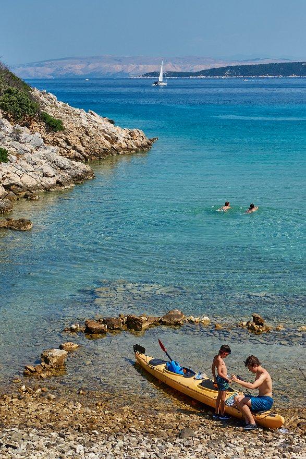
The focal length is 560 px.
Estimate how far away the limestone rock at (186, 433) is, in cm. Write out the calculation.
Endpoints: (178, 434), (194, 433)
Real size ≈ 38.0 cm
Size in pixels = sqrt((194 - 178)^2 + (434 - 433)^2) = 16 px
Distance = focal length * real size / size in pixels = 560 * 38.0 / 16 = 1330.0 cm
